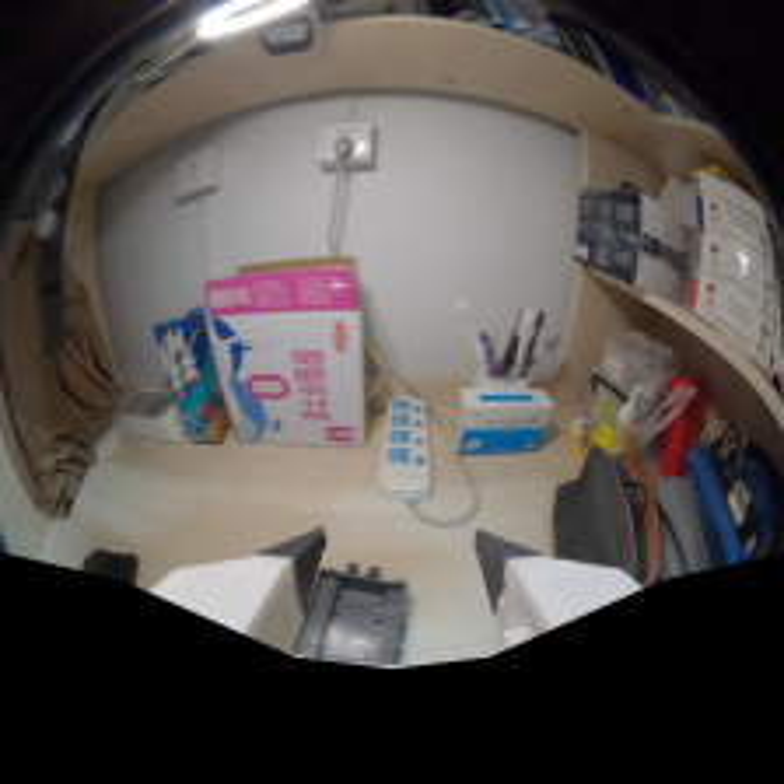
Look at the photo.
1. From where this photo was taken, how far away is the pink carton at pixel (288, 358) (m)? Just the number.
0.397
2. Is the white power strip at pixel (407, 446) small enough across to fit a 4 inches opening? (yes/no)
Yes
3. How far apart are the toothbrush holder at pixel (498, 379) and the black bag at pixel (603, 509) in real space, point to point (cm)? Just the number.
26.2
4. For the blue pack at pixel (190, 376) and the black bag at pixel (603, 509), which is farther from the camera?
blue pack
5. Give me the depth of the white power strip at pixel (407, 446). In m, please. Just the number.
0.446
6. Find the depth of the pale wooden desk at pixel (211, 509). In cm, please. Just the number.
35.9
